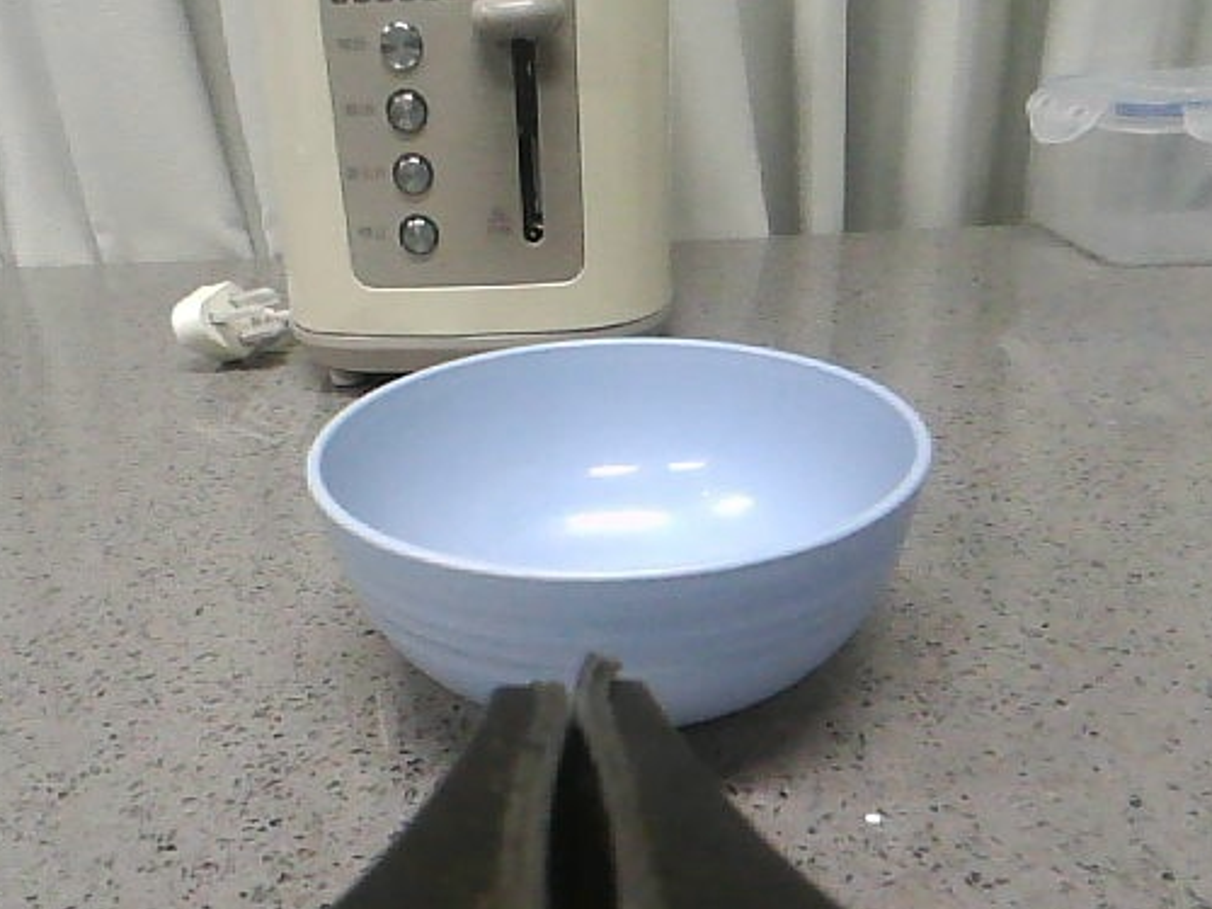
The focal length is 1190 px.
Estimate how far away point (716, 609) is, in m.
0.208
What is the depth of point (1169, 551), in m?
0.317
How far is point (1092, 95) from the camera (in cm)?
57.6
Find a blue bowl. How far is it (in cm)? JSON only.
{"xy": [619, 517], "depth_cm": 32.0}
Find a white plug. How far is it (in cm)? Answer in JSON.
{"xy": [229, 323], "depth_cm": 48.6}
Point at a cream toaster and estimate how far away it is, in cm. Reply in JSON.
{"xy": [473, 141], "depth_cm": 40.3}
